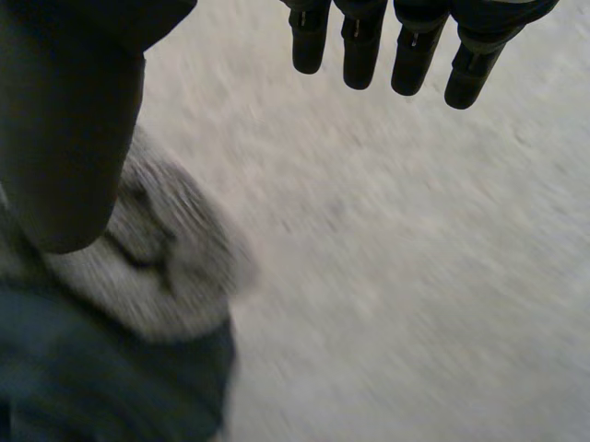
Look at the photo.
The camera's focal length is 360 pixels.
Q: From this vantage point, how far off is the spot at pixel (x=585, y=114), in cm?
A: about 62.8cm
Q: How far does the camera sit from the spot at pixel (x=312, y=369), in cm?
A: about 61.6cm
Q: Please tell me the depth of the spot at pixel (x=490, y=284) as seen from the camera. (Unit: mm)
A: about 638mm
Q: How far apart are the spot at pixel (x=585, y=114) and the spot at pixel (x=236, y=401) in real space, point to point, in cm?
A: about 77.9cm
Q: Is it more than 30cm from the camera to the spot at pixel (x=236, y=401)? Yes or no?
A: yes
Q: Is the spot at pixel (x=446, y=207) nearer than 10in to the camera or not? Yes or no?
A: no
